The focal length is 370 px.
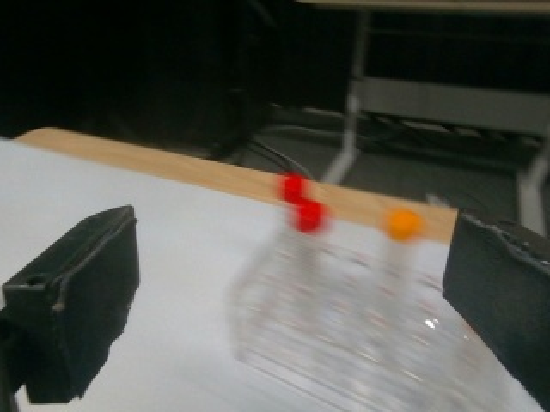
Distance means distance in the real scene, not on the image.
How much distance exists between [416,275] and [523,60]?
5.823ft

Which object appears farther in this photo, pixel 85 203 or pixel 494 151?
pixel 494 151

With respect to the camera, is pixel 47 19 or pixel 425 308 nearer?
pixel 425 308

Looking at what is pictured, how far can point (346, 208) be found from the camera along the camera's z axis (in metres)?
0.469

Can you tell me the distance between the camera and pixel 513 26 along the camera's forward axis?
5.331 feet

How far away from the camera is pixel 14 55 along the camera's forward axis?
1.260 metres

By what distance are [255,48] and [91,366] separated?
1.748 m

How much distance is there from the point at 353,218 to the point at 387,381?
0.226 m

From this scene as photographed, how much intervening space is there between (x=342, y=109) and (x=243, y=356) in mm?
2099

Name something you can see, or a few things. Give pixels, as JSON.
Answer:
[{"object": "clear rack", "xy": [354, 335]}]

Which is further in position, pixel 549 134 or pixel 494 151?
pixel 494 151

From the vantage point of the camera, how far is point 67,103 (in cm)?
152.6

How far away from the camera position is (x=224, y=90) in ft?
5.495

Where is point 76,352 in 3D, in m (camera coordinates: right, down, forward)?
(-0.035, 0.026, 0.064)

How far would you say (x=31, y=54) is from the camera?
131.7 centimetres

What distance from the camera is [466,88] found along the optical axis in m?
1.496

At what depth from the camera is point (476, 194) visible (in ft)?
5.148

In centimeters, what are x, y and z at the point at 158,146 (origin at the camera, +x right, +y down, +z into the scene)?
(-54.0, -27.5, 170.6)
